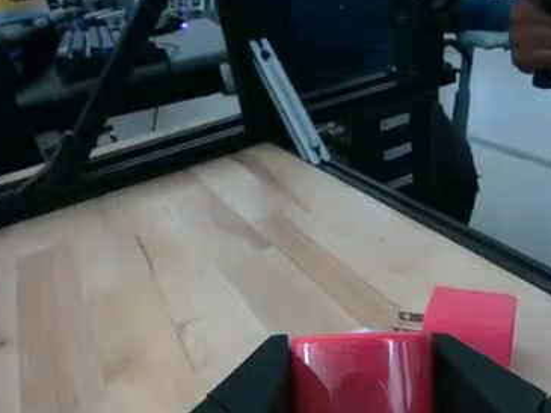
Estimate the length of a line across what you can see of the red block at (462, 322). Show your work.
Actual size ≈ 3.8 cm
Edge pixels: (425, 315), (514, 332)
Size in pixels = √((514 - 425)² + (332 - 315)²) = 91 px
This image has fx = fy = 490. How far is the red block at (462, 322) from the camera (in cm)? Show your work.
Depth = focal length · actual size / size in pixels = 490 · 3.8 / 91 = 20.5 cm
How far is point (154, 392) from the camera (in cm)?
24.7
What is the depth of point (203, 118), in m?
0.605
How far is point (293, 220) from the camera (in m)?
0.384
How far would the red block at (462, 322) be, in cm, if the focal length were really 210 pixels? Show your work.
Depth = focal length · actual size / size in pixels = 210 · 3.8 / 91 = 8.8 cm
